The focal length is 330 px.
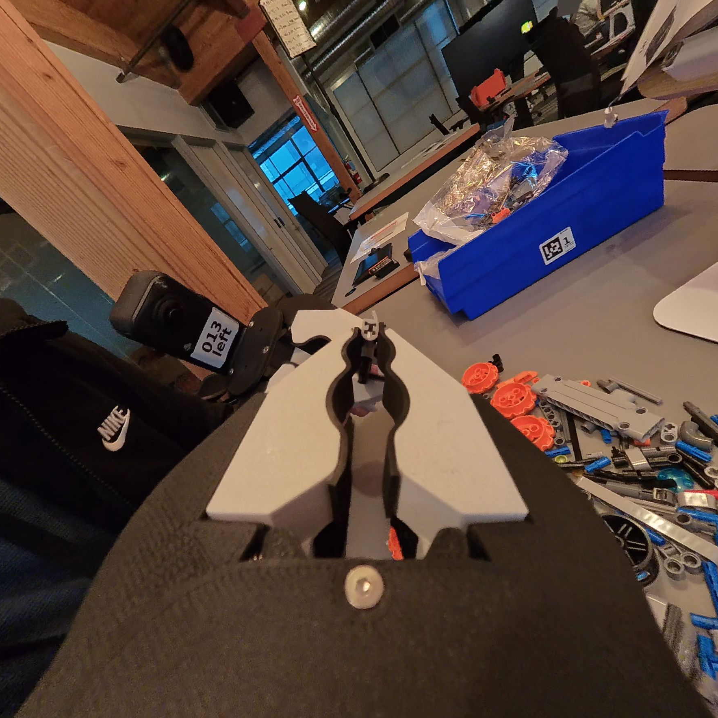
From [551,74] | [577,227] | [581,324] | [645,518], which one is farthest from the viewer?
[551,74]

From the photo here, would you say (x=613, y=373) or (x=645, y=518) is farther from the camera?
(x=613, y=373)

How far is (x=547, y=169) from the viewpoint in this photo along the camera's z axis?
511 millimetres

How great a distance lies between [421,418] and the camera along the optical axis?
0.280ft

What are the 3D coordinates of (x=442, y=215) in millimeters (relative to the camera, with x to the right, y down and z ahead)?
(141, -241, 547)

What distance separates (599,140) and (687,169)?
0.12m

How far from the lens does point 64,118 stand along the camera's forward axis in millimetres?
551

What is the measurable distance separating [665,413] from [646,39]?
0.935ft

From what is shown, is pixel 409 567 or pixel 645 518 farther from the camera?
pixel 645 518

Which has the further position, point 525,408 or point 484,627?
point 525,408

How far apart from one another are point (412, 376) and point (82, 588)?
0.29 m

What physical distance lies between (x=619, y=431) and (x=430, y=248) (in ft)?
1.48

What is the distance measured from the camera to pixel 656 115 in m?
0.34

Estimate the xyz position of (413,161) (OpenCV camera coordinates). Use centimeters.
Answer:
(36.2, -129.7, 215.4)

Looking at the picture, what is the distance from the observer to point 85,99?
24.17 inches

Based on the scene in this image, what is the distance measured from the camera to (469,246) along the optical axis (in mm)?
390

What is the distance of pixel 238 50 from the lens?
13.393ft

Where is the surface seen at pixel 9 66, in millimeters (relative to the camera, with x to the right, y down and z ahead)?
(-522, -436, 507)

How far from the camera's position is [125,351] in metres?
2.25

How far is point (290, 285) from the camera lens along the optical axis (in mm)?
4645

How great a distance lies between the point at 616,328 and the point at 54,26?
172.06 inches

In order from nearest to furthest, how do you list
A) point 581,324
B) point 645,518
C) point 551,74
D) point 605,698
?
point 605,698, point 645,518, point 581,324, point 551,74

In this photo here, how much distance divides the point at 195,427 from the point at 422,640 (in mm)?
432
